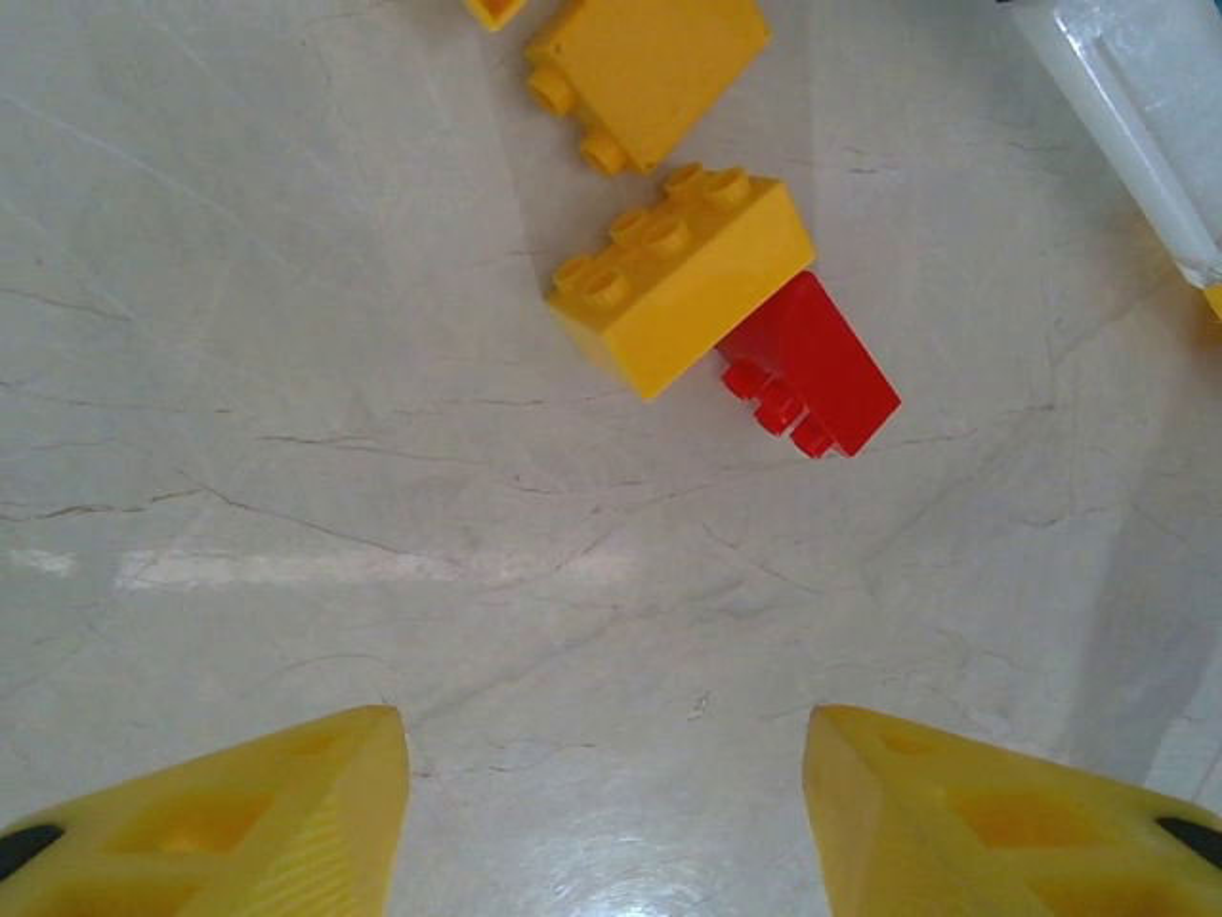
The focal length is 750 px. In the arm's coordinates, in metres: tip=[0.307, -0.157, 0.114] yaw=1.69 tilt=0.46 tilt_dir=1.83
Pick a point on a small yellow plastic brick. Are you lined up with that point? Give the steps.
Small yellow plastic brick: at (690, 266)
Where the gripper would land: (421, 472)
Error right in the picture ≈ 0.049 m
Error up in the picture ≈ 0.047 m
Picture right, in the arm's axes = (cos(yaw), sin(yaw)) = (cos(1.69), sin(1.69)) = (-0.119, 0.993)
Picture up, in the arm's axes = (-sin(yaw), cos(yaw)) = (-0.993, -0.119)
Move = error right · picture right + error up · picture up = 0.049 · (-0.119, 0.993) + 0.047 · (-0.993, -0.119) = (-0.053, 0.043) m
Target = tip + move = (0.307, -0.157) + (-0.053, 0.043) = (0.254, -0.114) m
Distance to move = √((-0.053)² + 0.043²) = 0.068 m
Lined up (within 0.02 m)? 0.068 ≥ 0.02, so no
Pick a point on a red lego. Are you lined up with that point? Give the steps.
Red lego: at (795, 354)
Where the gripper would land: (421, 472)
Error right in the picture ≈ 0.077 m
Error up in the picture ≈ 0.026 m
Picture right, in the arm's axes = (cos(yaw), sin(yaw)) = (cos(1.69), sin(1.69)) = (-0.119, 0.993)
Picture up, in the arm's axes = (-sin(yaw), cos(yaw)) = (-0.993, -0.119)
Move = error right · picture right + error up · picture up = 0.077 · (-0.119, 0.993) + 0.026 · (-0.993, -0.119) = (-0.035, 0.073) m
Target = tip + move = (0.307, -0.157) + (-0.035, 0.073) = (0.272, -0.084) m
Distance to move = √((-0.035)² + 0.073²) = 0.081 m
Lined up (within 0.02 m)? 0.081 ≥ 0.02, so no
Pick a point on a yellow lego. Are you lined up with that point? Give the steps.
Yellow lego: at (634, 67)
Where the gripper would land: (421, 472)
Error right in the picture ≈ 0.044 m
Error up in the picture ≈ 0.082 m
Picture right, in the arm's axes = (cos(yaw), sin(yaw)) = (cos(1.69), sin(1.69)) = (-0.119, 0.993)
Picture up, in the arm's axes = (-sin(yaw), cos(yaw)) = (-0.993, -0.119)
Move = error right · picture right + error up · picture up = 0.044 · (-0.119, 0.993) + 0.082 · (-0.993, -0.119) = (-0.087, 0.034) m
Target = tip + move = (0.307, -0.157) + (-0.087, 0.034) = (0.220, -0.123) m
Distance to move = √((-0.087)² + 0.034²) = 0.093 m
Lined up (within 0.02 m)? 0.093 ≥ 0.02, so no
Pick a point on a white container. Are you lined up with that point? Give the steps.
White container: at (1135, 65)
Where the gripper would land: (421, 472)
Error right in the picture ≈ 0.155 m
Error up in the picture ≈ 0.085 m
Picture right, in the arm's axes = (cos(yaw), sin(yaw)) = (cos(1.69), sin(1.69)) = (-0.119, 0.993)
Picture up, in the arm's axes = (-sin(yaw), cos(yaw)) = (-0.993, -0.119)
Move = error right · picture right + error up · picture up = 0.155 · (-0.119, 0.993) + 0.085 · (-0.993, -0.119) = (-0.103, 0.144) m
Target = tip + move = (0.307, -0.157) + (-0.103, 0.144) = (0.204, -0.013) m
Distance to move = √((-0.103)² + 0.144²) = 0.177 m
Lined up (within 0.02 m)? 0.177 ≥ 0.02, so no
